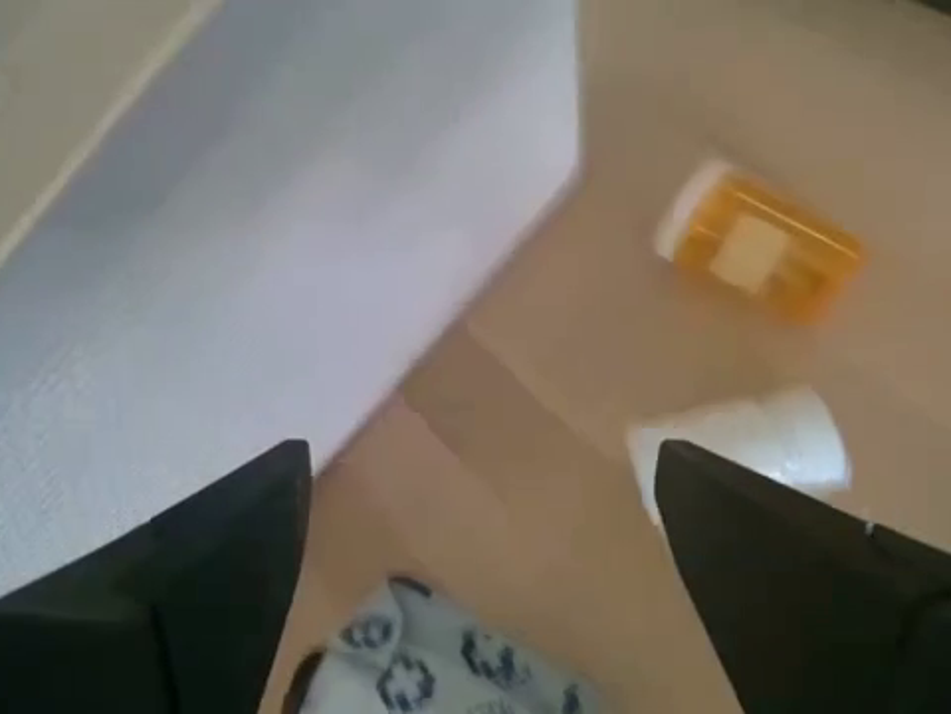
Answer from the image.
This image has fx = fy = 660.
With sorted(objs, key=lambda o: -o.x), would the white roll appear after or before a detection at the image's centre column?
Before
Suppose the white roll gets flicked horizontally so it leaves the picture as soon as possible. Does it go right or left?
Right
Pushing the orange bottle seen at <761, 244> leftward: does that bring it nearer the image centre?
Yes
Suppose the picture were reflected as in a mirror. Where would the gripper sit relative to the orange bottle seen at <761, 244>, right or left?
Right
